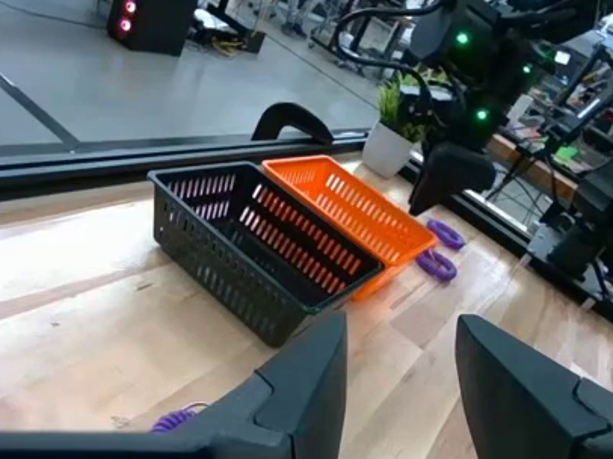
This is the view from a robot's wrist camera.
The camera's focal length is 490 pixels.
To center the gripper on the black basket at [311, 263], go left or right?
(A) right (B) left
B
What is the forward (approach-axis) distance from the jaw tips to the black basket at [311, 263]?
(A) 6.0 centimetres (B) 13.2 centimetres (C) 29.0 centimetres
C
